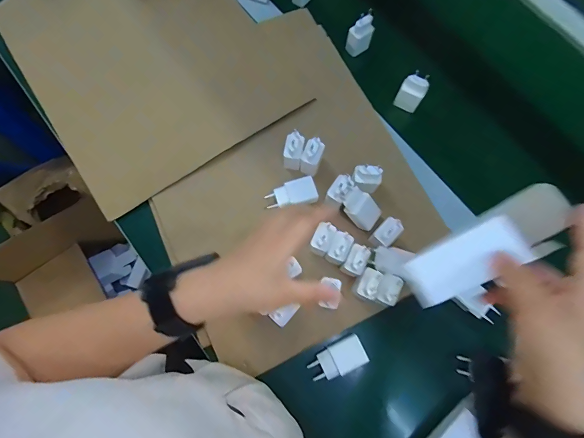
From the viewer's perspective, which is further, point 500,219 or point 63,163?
point 63,163

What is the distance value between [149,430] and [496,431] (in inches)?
9.96

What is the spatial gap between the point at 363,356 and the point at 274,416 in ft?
0.499

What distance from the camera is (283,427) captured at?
0.361 metres

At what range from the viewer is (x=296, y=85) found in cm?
70.8

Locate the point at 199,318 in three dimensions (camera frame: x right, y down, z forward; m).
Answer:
(-0.079, 0.085, 0.292)

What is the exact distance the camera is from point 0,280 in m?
0.854

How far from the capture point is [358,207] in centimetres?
49.3

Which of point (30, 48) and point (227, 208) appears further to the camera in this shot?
point (30, 48)

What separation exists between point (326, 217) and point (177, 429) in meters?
0.363

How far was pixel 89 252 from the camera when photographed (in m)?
0.966

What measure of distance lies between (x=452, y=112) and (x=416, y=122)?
0.192 feet

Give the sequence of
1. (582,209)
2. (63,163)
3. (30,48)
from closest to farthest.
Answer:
(582,209) → (30,48) → (63,163)

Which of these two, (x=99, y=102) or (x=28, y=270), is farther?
(x=28, y=270)

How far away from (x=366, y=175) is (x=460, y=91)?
9.63 inches

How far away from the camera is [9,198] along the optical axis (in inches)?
43.22

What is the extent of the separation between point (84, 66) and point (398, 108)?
624 millimetres

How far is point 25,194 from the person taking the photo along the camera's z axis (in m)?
1.110

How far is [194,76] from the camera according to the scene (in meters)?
0.581

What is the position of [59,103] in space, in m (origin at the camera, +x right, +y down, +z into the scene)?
(-0.470, -0.234, 0.692)

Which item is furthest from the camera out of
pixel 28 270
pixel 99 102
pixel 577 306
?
pixel 28 270

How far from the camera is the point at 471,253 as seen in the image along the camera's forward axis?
286 millimetres

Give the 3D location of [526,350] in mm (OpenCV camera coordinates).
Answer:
(175, 99, 256)
